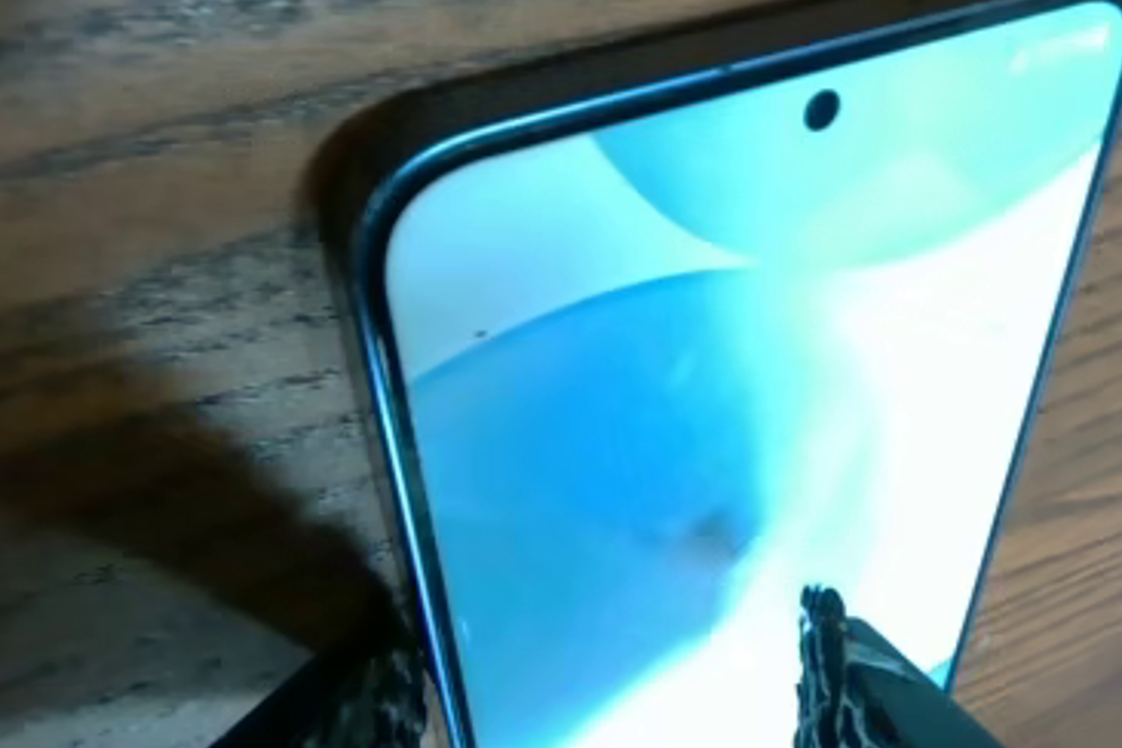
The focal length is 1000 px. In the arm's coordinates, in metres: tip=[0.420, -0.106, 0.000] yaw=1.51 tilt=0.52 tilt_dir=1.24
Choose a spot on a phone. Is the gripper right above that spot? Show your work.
Phone: pixel (706, 240)
Where the gripper would land: (586, 627)
Gap right in the picture ≈ 0.010 m
Gap up in the picture ≈ 0.042 m
Picture right, in the arm's axes = (cos(yaw), sin(yaw)) = (cos(1.51), sin(1.51)) = (0.061, 0.998)
Picture up, in the arm's axes = (-sin(yaw), cos(yaw)) = (-0.998, 0.061)
Move = gap right * picture right + gap up * picture up = 0.010 * (0.061, 0.998) + 0.042 * (-0.998, 0.061) = (-0.041, 0.013) m
Goal = tip + move = (0.420, -0.106) + (-0.041, 0.013) = (0.379, -0.093) m
Distance to move = sqrt((-0.041)^2 + 0.013^2) = 0.043 m
Lined up (within 0.02 m)? 0.043 >= 0.02, so no
